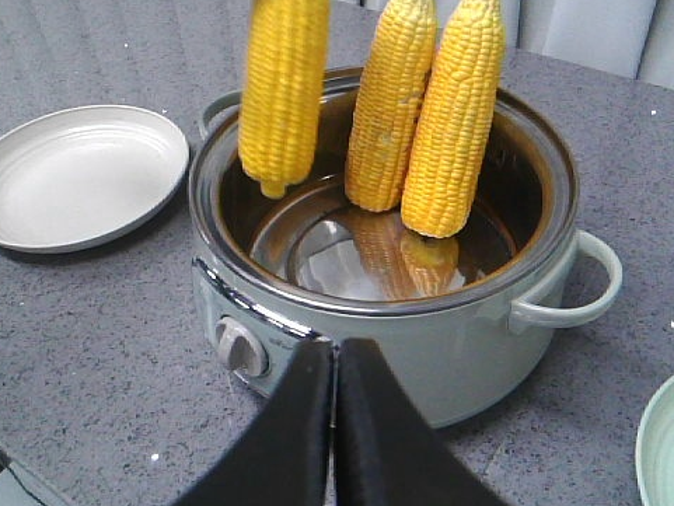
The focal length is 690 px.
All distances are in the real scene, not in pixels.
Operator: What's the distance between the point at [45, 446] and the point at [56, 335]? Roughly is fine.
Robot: Around 9 cm, point to point.
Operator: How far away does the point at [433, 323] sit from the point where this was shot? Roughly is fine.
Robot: Around 35 cm.
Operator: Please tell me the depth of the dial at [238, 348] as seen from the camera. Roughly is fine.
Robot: Maybe 39 cm.
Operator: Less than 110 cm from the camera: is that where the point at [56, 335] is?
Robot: Yes.
